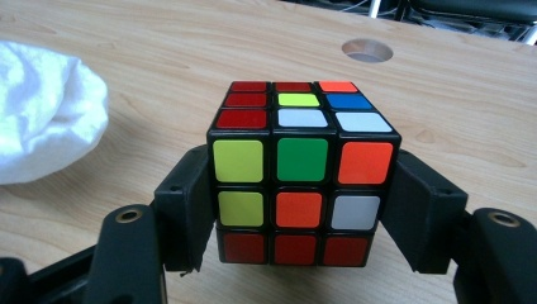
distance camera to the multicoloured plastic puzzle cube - 0.077 m
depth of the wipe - 0.120 m
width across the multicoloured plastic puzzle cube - 0.053 m
